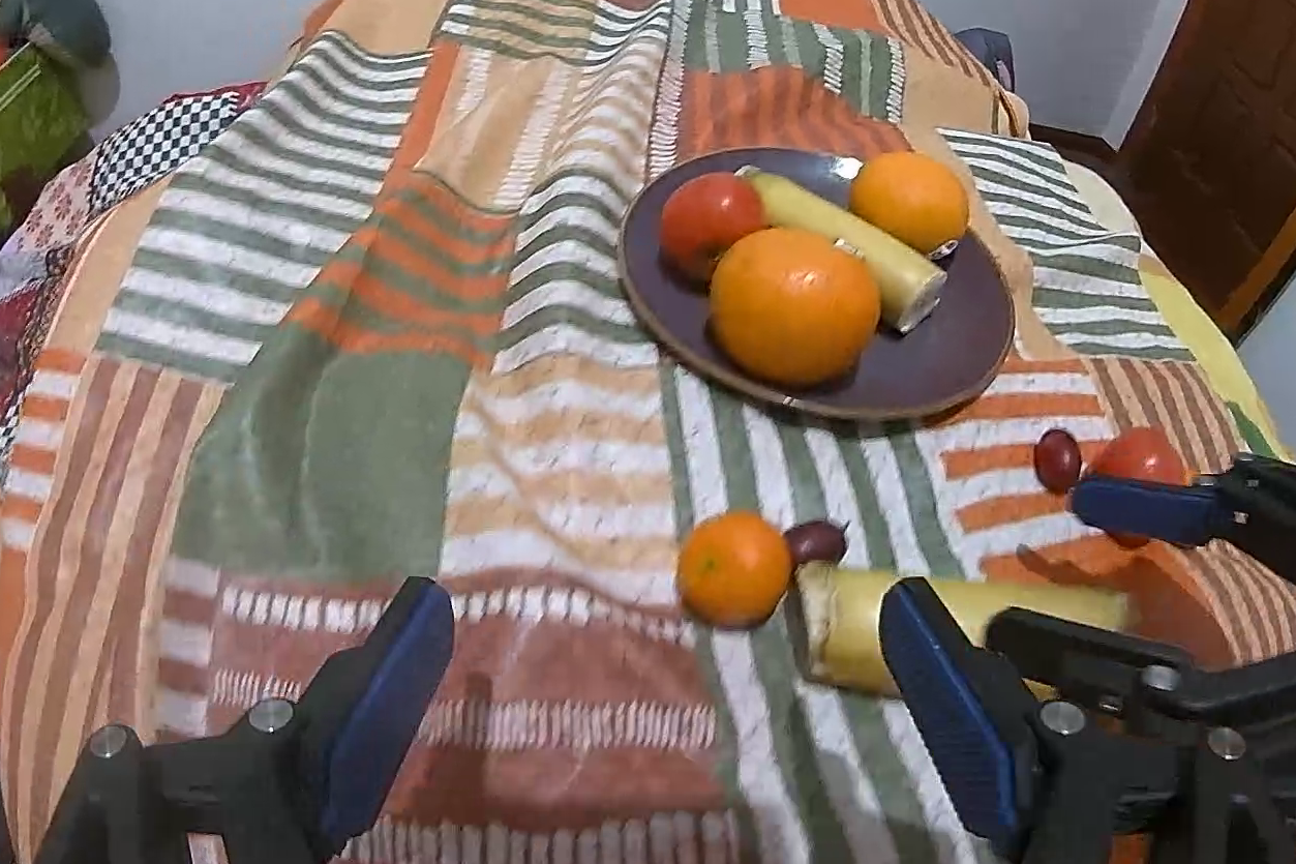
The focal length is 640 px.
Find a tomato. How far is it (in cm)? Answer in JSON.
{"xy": [710, 213], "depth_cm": 25.7}
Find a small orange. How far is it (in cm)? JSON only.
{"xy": [732, 559], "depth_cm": 18.0}
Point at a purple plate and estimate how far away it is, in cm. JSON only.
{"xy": [945, 362], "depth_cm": 26.3}
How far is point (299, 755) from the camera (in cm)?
6.3
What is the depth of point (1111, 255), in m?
0.336
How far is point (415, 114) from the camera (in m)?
0.359
